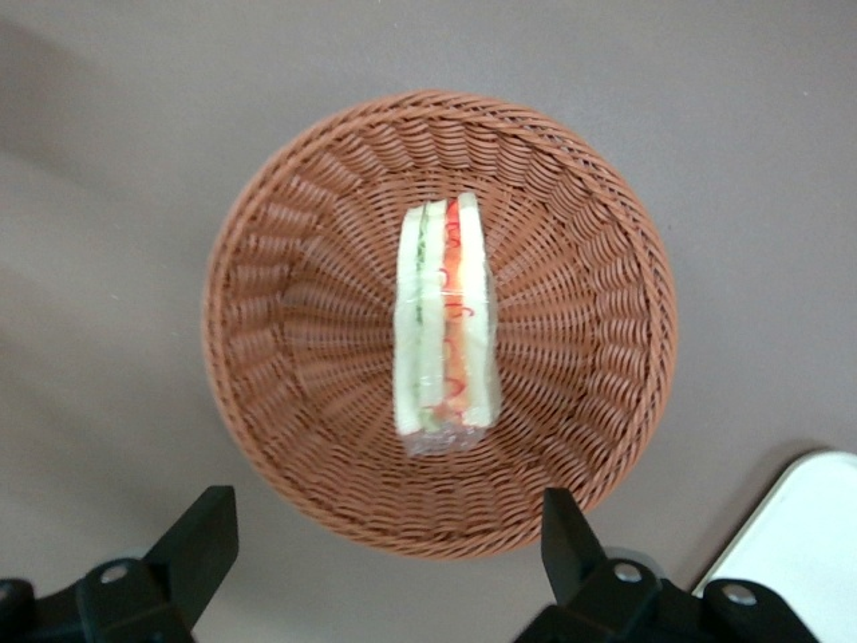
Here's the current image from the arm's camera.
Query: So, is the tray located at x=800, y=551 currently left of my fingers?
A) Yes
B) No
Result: B
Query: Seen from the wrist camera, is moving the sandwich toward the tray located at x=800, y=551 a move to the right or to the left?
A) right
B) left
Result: A
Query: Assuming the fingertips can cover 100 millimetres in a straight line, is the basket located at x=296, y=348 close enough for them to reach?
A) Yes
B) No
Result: B
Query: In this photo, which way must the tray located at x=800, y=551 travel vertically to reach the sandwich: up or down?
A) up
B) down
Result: A
